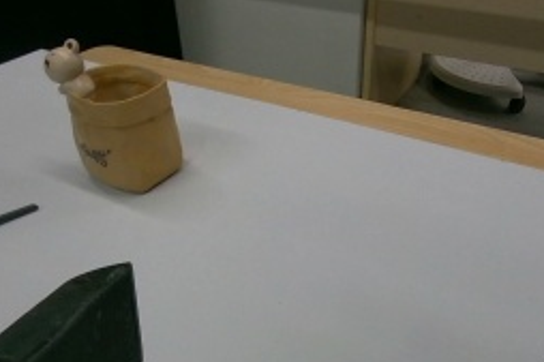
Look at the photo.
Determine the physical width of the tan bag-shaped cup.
0.074 m.
